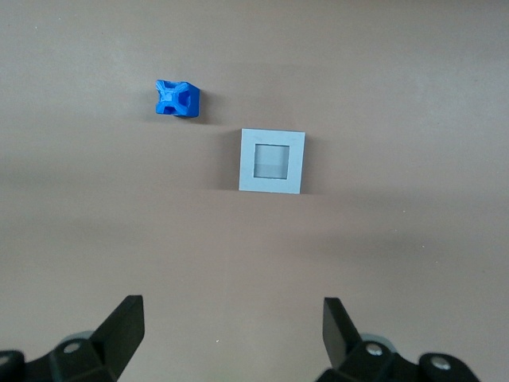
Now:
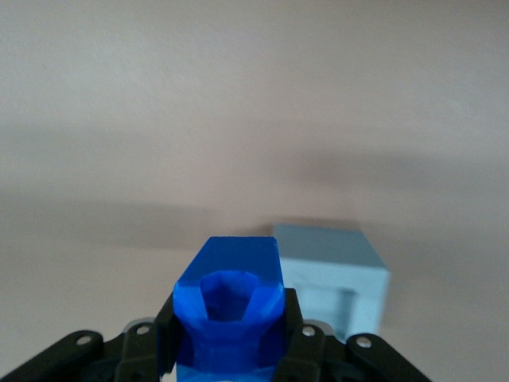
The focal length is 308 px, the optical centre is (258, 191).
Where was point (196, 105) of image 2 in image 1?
[195, 57]
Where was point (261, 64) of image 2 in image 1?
[232, 32]
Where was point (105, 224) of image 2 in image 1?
[139, 135]
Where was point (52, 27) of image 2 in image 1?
[109, 12]
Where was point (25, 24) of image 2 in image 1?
[93, 11]
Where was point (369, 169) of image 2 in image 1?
[299, 92]
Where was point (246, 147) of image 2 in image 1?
[226, 82]
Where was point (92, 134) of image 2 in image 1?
[132, 76]
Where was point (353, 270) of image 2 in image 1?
[285, 135]
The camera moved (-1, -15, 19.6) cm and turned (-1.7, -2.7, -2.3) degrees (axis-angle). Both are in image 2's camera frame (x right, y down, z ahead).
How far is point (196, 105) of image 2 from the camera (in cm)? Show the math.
Match in image 1: (195, 57)
Lens distortion: small
With the camera's turn undone = (195, 57) rotated by (1.7, 2.7, 2.3) degrees = (215, 45)
Disparity in y = 45 - 105 = -60 px
Pixels from centre = 45 - 191 = -146 px
Depth = (focal length * move down - pixels from centre * move ahead) / disparity = (308 * (-15) - (-146) * 19.6) / (-60) = (-4620 - (-2861.6)) / (-60) = -1758.4 / (-60) = 29.3 cm
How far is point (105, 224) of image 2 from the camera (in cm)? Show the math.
Match in image 1: (139, 135)
Lens distortion: small
With the camera's turn undone = (139, 135) rotated by (1.7, 2.7, 2.3) degrees = (157, 122)
Disparity in y = 122 - 224 = -102 px
Pixels from centre = 122 - 191 = -69 px
Depth = (focal length * move down - pixels from centre * move ahead) / disparity = (308 * (-15) - (-69) * 19.6) / (-102) = (-4620 - (-1352.4)) / (-102) = -3267.6 / (-102) = 32.0 cm
